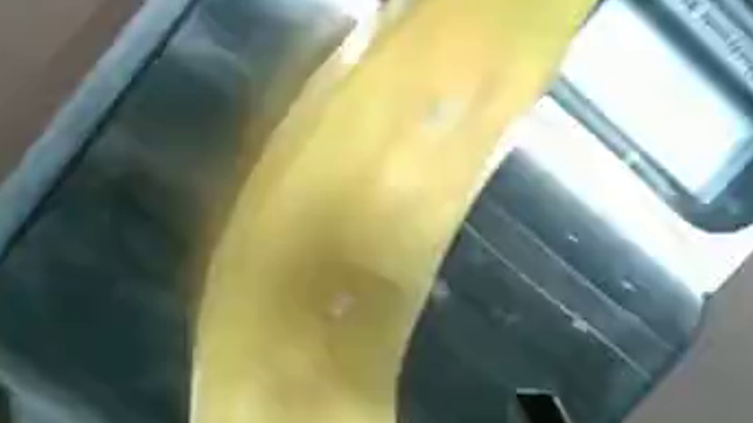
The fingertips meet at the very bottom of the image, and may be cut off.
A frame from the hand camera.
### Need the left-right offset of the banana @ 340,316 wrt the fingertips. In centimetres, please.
right by 1.4

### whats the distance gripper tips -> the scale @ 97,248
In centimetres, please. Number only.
5.3

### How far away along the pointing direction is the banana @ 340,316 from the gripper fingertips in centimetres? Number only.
0.6

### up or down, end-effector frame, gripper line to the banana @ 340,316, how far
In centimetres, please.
up by 1.5

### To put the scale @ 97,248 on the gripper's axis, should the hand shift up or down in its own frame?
up

